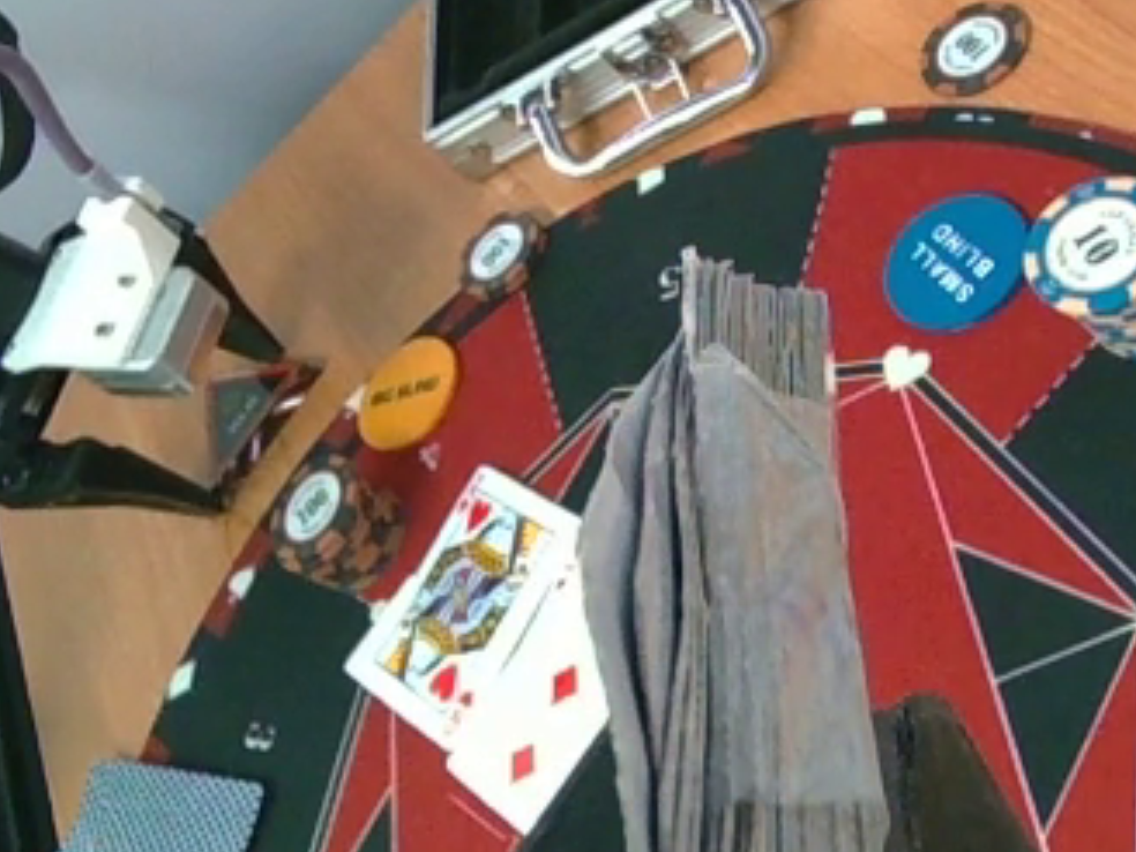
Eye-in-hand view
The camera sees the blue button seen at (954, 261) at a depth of 43 cm.
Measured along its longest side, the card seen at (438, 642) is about 8 cm.
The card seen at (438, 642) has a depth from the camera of 46 cm.
